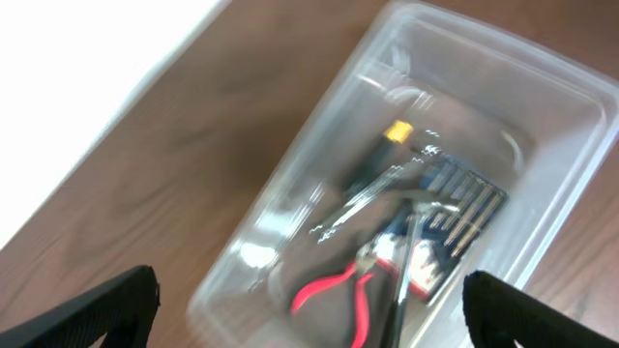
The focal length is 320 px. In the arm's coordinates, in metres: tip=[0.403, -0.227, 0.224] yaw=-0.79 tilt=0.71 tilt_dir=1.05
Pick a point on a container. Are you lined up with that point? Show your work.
Container: pixel (520, 114)
Spot straight below the gripper: (360, 257)
Error right in the image ≈ 0.151 m
Error up in the image ≈ 0.130 m
Image right, in the arm's axes = (cos(yaw), sin(yaw)) = (cos(-0.79), sin(-0.79)) = (0.704, -0.710)
Image up, in the arm's axes = (-sin(yaw), cos(yaw)) = (0.710, 0.704)
Move = error right × image right + error up × image up = 0.151 × (0.704, -0.710) + 0.130 × (0.710, 0.704) = (0.199, -0.016) m
New position = tip + move = (0.403, -0.227) + (0.199, -0.016) = (0.602, -0.243) m
Length of the move = √(0.199² + (-0.016)²) = 0.200 m
Lined up (within 0.02 m)? 0.200 ≥ 0.02, so no
